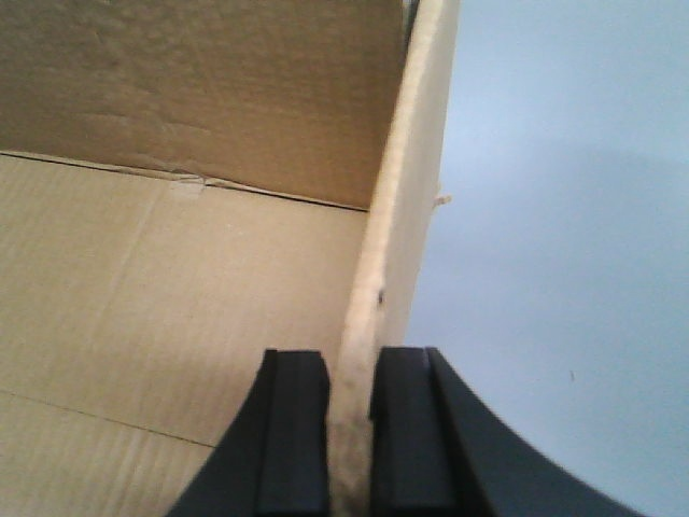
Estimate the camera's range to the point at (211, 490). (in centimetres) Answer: Close to 7.2 cm.
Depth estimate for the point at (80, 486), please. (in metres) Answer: The point at (80, 486) sits about 0.271 m away.
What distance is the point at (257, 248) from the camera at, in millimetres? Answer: Roughly 321 mm from the viewpoint.
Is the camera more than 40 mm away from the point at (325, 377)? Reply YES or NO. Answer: YES
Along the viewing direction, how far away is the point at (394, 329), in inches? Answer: 5.8 in, roughly.
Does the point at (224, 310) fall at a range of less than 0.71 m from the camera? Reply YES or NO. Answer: YES
